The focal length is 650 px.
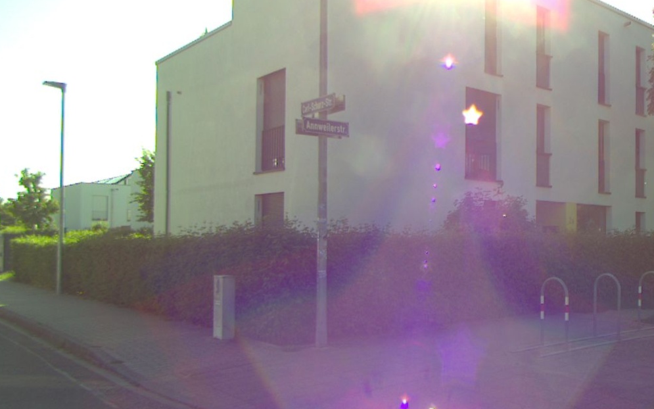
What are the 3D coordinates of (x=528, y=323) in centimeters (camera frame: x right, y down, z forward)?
(321, 184, 1005)

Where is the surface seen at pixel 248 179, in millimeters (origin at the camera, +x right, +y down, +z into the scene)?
(-1922, -592, 17114)

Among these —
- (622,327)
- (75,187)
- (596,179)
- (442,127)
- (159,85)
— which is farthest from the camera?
(75,187)

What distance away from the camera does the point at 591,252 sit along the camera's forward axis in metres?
12.7

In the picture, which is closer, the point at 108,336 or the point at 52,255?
the point at 108,336

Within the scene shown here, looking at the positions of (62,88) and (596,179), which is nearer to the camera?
(62,88)

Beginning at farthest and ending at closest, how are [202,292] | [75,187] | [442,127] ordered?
[75,187] > [442,127] > [202,292]

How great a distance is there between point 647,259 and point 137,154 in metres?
26.8

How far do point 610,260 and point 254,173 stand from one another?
8878 mm

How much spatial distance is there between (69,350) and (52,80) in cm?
1076

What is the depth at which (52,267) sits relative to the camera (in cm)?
1993

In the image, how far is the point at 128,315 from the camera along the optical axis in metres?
12.4

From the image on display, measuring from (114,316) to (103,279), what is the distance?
4025mm

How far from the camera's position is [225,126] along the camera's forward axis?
724 inches

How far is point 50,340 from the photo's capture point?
10784mm

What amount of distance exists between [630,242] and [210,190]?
11384 millimetres

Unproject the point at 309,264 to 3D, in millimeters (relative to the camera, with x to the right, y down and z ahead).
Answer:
(-235, 834, 9475)

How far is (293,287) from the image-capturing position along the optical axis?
30.9 feet

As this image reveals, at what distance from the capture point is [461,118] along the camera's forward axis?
1659 cm

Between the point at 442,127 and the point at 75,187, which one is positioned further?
the point at 75,187

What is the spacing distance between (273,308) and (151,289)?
5238 millimetres

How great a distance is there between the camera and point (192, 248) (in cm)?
1193

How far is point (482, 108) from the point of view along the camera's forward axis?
17425mm
